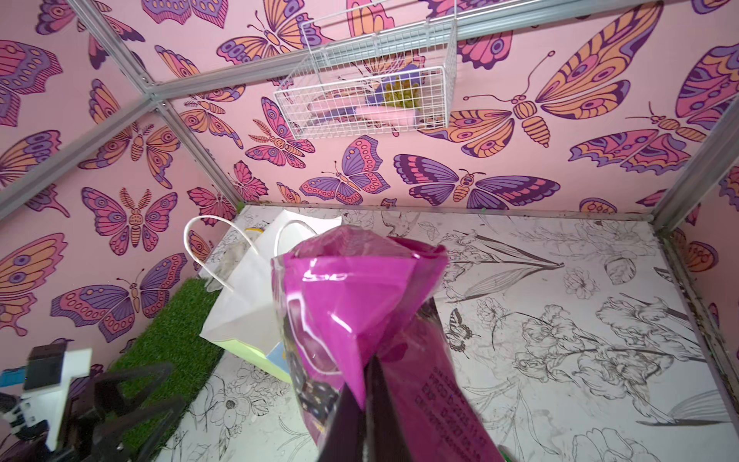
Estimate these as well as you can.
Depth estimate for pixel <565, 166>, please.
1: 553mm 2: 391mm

1: 553mm

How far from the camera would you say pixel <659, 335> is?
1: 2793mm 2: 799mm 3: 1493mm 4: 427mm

4: 427mm

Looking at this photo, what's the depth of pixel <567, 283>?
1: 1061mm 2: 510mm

2: 510mm

